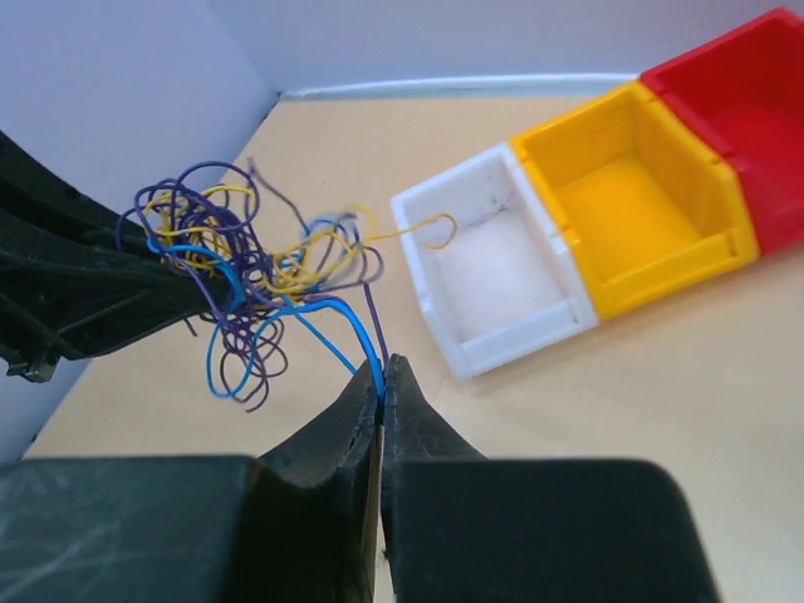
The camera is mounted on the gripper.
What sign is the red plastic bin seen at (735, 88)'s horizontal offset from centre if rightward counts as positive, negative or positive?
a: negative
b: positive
b
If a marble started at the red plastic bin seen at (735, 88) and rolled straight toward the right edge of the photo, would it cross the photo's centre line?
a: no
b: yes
a
